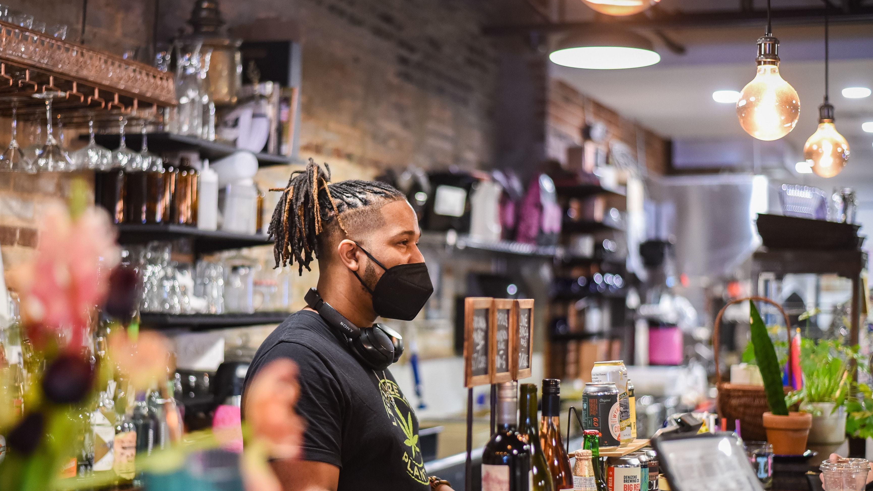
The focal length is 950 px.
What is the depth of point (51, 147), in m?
2.85
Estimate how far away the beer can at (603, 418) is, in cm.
196.8
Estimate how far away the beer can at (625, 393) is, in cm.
206.1
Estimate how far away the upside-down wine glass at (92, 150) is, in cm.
302.0
